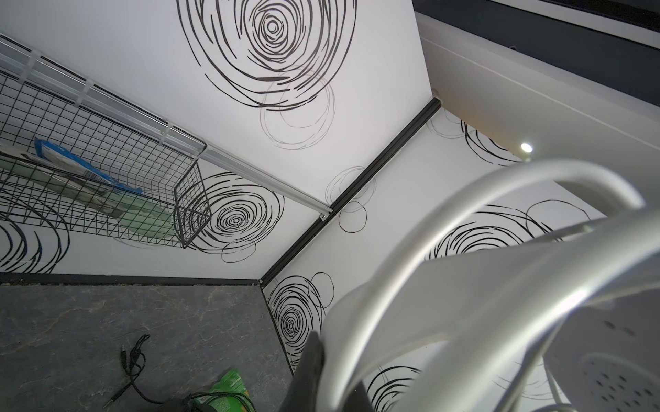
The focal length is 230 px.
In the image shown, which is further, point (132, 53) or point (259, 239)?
point (259, 239)

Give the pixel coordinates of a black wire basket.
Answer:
(107, 199)

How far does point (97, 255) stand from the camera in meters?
0.554

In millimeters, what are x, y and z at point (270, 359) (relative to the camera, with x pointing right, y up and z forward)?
(-186, -462, 754)

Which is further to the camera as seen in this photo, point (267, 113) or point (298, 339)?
point (298, 339)

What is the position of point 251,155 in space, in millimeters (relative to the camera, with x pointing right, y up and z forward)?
(-192, 128, 581)

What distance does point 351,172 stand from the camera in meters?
0.835

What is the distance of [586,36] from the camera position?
152.6cm

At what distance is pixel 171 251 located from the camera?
0.659m

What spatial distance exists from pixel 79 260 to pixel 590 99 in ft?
9.043

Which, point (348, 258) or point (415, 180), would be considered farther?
point (348, 258)

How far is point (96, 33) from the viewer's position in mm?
326

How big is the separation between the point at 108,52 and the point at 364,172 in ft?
2.318

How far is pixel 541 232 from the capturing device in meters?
0.574

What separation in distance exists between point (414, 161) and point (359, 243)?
1.091 ft

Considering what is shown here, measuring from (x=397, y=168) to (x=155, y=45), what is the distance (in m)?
0.705

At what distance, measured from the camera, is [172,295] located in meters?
0.661

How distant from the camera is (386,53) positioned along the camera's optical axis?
0.571m
